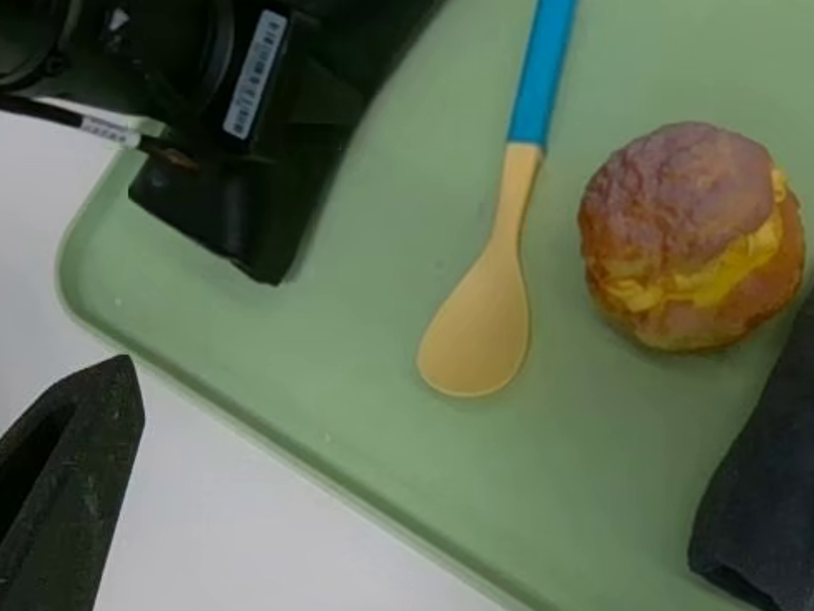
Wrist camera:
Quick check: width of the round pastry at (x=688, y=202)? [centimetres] Looks like 7 cm.
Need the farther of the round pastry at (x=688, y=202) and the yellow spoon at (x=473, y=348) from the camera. The yellow spoon is deeper.
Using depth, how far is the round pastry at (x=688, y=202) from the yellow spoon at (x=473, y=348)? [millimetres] Around 104 mm.
